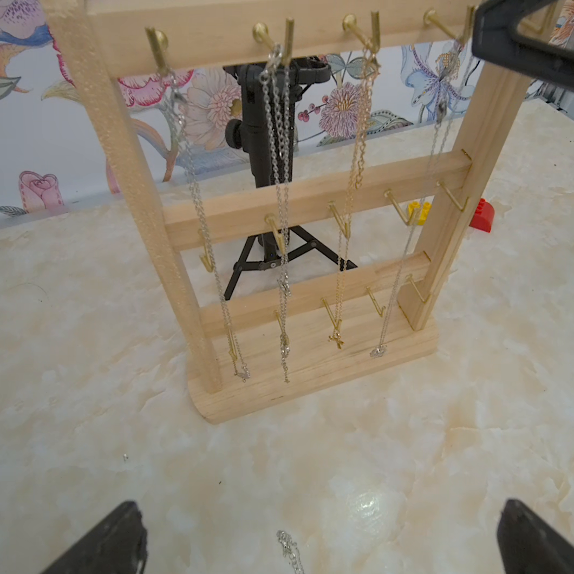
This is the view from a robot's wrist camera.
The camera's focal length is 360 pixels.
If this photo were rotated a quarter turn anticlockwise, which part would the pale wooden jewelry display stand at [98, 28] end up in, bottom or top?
bottom
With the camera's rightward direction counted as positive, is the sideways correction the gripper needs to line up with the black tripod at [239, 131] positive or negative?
negative
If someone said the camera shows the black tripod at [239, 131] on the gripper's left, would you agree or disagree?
agree
